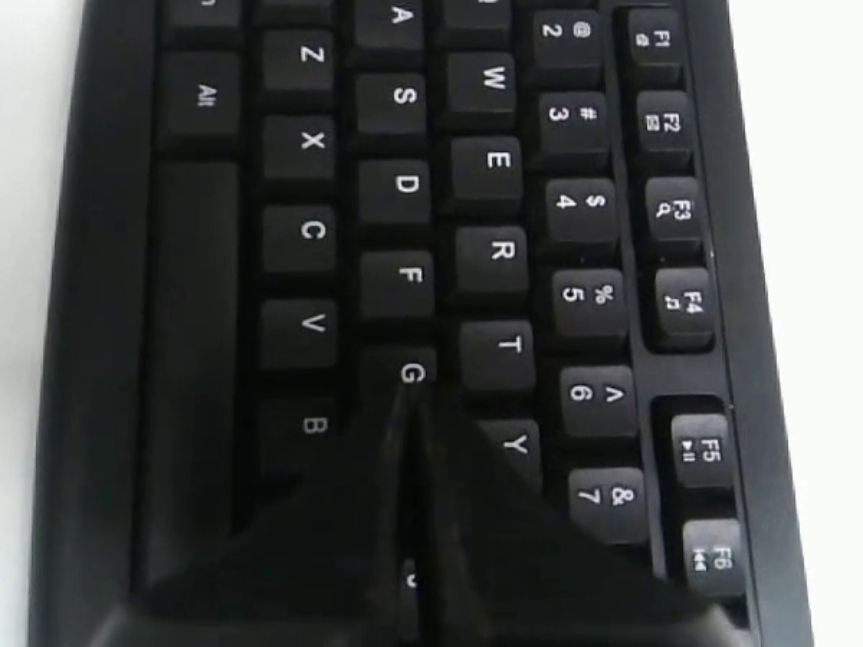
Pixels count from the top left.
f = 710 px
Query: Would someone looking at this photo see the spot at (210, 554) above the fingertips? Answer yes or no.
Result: No.
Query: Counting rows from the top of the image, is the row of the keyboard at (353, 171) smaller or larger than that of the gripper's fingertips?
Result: The row number is smaller for the keyboard at (353, 171).
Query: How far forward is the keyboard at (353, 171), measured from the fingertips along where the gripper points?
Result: To be level with the keyboard at (353, 171), the gripper must still advance 1.6 in.
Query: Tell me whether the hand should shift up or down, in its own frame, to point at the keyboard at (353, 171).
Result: In the gripper's frame, the vertical direction toward the keyboard at (353, 171) is up.
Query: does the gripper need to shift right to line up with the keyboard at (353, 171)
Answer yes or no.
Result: no
